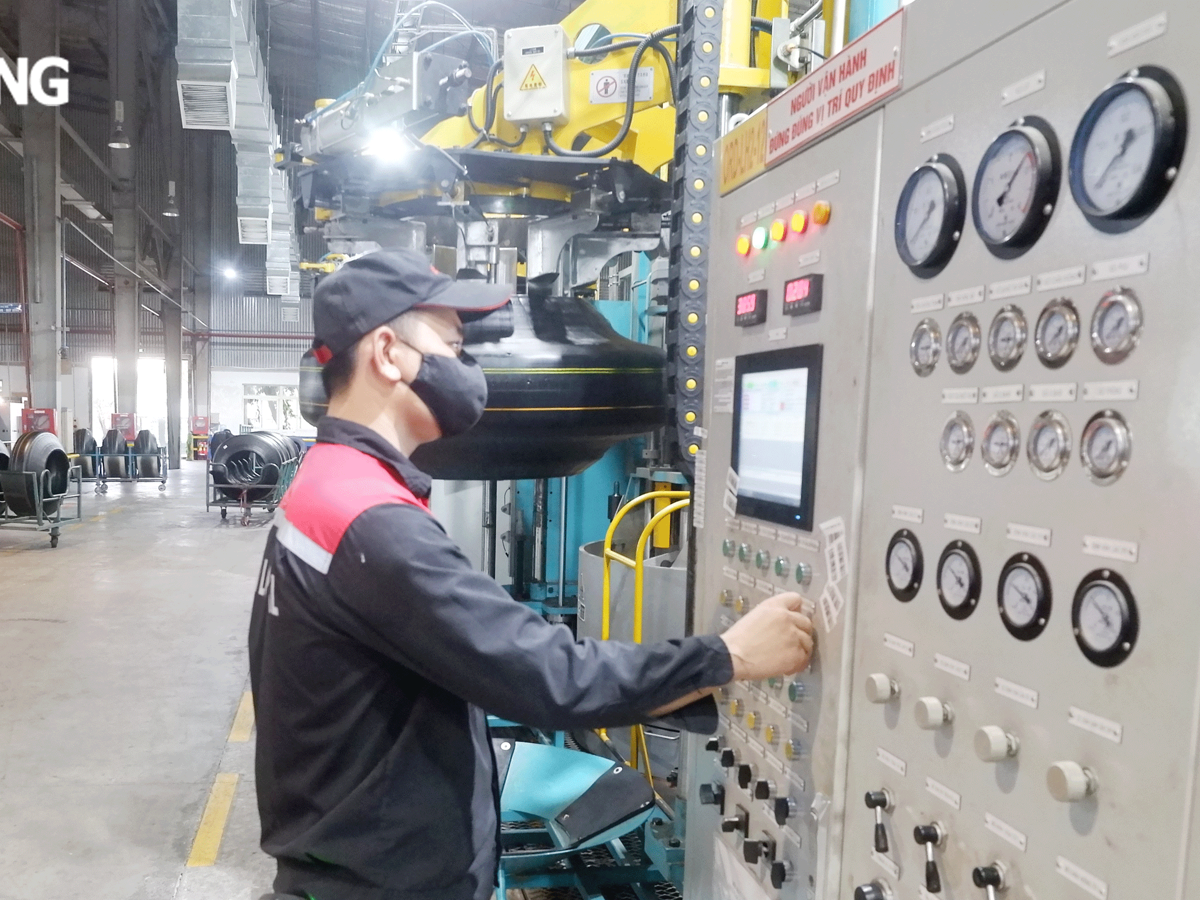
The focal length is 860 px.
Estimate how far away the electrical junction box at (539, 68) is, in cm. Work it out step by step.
Opposite edges: (534, 26), (536, 122)
Physical size: about 35.3 cm
Size in pixels = sqrt((536 - 534)^2 + (122 - 26)^2) = 96 px
Distance from the camera = focal length * physical size / size in pixels = 860 * 35.3 / 96 = 316.2 cm
